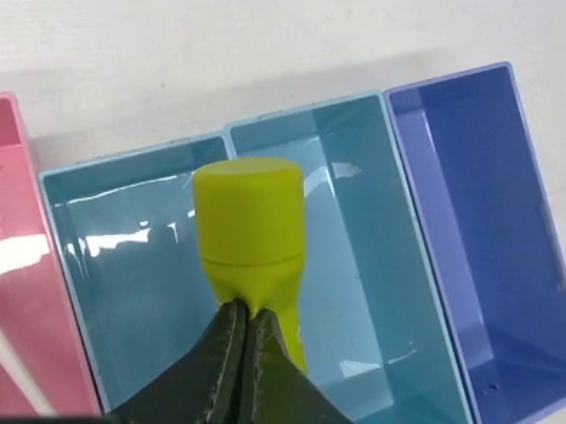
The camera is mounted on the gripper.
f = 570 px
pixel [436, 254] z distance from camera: 328 mm
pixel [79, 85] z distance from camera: 276 mm
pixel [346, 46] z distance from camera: 325 mm
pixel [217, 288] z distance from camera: 137 mm
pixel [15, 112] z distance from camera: 198 mm
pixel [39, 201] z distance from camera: 197 mm
